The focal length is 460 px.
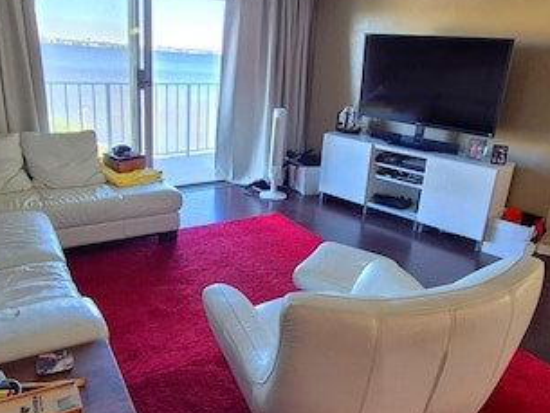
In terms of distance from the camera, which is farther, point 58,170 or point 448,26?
point 448,26

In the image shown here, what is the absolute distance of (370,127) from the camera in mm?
4550

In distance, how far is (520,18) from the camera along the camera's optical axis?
11.4 feet

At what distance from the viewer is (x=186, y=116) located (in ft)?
16.4

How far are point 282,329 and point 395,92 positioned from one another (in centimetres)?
336

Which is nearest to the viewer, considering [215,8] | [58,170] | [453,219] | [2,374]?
[2,374]

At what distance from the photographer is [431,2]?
395 centimetres

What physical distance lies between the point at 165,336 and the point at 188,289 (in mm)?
464

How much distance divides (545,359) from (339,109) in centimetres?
318

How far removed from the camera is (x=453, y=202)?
3.64 m

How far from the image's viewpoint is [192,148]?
517cm

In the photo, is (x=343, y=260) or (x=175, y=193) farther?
(x=175, y=193)

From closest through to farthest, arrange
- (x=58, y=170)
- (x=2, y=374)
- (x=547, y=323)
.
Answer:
(x=2, y=374) → (x=547, y=323) → (x=58, y=170)

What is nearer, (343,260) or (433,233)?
(343,260)

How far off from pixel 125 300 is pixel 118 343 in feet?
1.26

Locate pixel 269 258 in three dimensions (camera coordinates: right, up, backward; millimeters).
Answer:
(-39, -357, -3131)

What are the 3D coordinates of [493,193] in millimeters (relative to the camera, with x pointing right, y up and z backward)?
(1601, 91, -3428)

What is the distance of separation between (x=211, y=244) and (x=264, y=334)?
1902mm

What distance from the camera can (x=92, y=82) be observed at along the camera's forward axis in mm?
3858

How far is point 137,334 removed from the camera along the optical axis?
2216 mm

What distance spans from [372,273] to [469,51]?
243cm

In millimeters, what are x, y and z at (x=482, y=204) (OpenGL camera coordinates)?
(1547, 12, -3483)

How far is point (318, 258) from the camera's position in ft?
6.95
